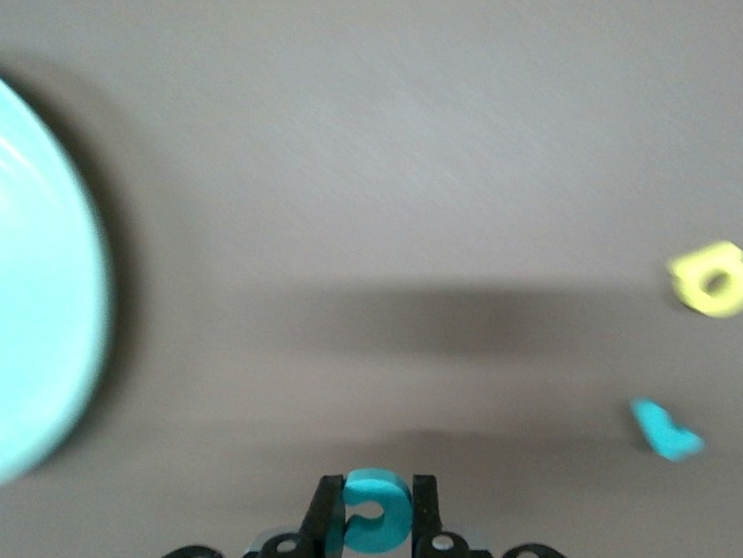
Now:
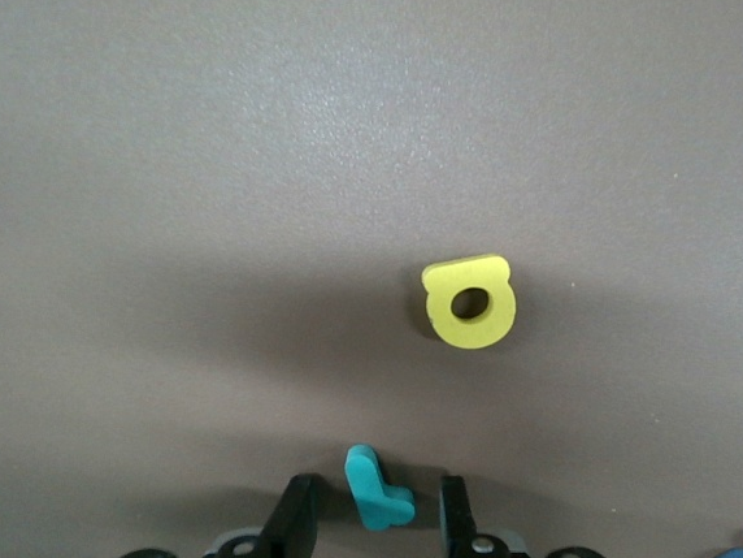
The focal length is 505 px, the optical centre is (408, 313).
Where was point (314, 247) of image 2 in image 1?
[591, 264]
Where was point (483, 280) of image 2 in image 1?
[722, 263]
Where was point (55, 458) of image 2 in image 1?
[428, 443]
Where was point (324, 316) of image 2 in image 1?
[604, 310]
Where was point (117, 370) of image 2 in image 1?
[464, 374]
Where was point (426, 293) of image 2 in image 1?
[679, 278]
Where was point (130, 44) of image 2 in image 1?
[450, 158]
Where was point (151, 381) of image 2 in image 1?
[488, 378]
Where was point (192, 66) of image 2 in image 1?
[492, 162]
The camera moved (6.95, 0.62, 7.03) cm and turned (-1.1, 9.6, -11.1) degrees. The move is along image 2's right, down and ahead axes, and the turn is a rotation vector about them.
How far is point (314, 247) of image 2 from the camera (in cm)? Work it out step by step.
Match in image 1: (591, 264)
Lens distortion: small
Corrected for the turn = (591, 264) rotated by (1.1, -9.6, 11.1) degrees = (507, 283)
Shift in x = 507 - 314 = 193 px
Pixels from centre = 507 - 408 = 99 px
Depth = (focal length · move right - pixels from centre · move ahead) / shift = (505 · 6.95 - 99 · 7.03) / 193 = (3509.75 - 695.97) / 193 = 2813.78 / 193 = 14.6 cm
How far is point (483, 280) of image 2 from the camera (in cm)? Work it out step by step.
Match in image 1: (722, 263)
Lens distortion: small
Corrected for the turn = (722, 263) rotated by (1.1, -9.6, 11.1) degrees = (620, 306)
Shift in x = 620 - 483 = 137 px
Pixels from centre = 620 - 408 = 212 px
Depth = (focal length · move right - pixels from centre · move ahead) / shift = (505 · 6.95 - 212 · 7.03) / 137 = (3509.75 - 1490.36) / 137 = 2019.39 / 137 = 14.7 cm
